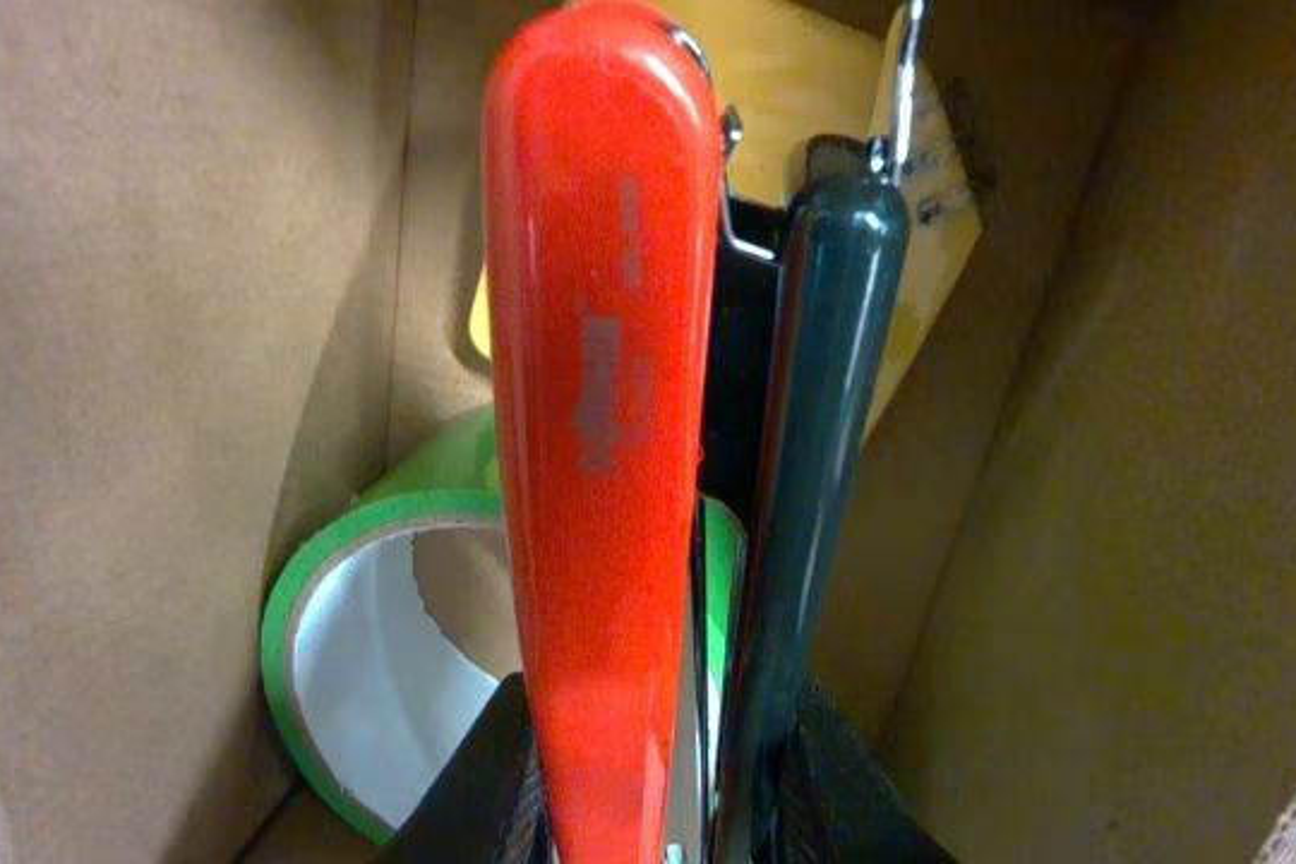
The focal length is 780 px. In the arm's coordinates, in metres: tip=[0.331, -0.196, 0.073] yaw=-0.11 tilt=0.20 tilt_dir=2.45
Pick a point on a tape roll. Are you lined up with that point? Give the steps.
Tape roll: at (375, 685)
Where the gripper would land: (660, 709)
Error right in the picture ≈ -0.070 m
Error up in the picture ≈ -0.043 m (measured parallel to the ground, though from here the point appears above the landing spot)
Picture right, in the arm's axes = (cos(yaw), sin(yaw)) = (cos(-0.11), sin(-0.11)) = (0.994, -0.110)
Picture up, in the arm's axes = (-sin(yaw), cos(yaw)) = (0.110, 0.994)
Move = error right × picture right + error up × picture up = -0.070 × (0.994, -0.110) + (-0.043) × (0.110, 0.994) = (-0.074, -0.035) m
New position = tip + move = (0.331, -0.196) + (-0.074, -0.035) = (0.257, -0.231) m
Distance to move = √((-0.074)² + (-0.035)²) = 0.082 m
Lined up (within 0.02 m)? 0.082 ≥ 0.02, so no
